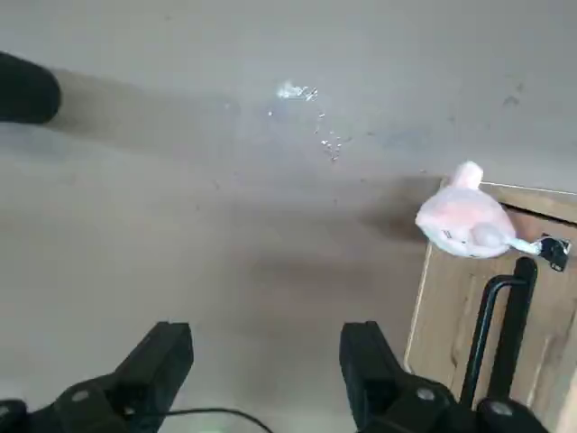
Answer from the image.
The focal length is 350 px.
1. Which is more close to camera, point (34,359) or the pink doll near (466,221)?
pink doll near (466,221)
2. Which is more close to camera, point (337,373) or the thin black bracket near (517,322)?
thin black bracket near (517,322)
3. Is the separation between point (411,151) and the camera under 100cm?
yes
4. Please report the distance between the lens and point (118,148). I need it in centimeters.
57.2
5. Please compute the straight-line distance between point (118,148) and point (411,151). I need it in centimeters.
47.6
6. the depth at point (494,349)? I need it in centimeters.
36.2
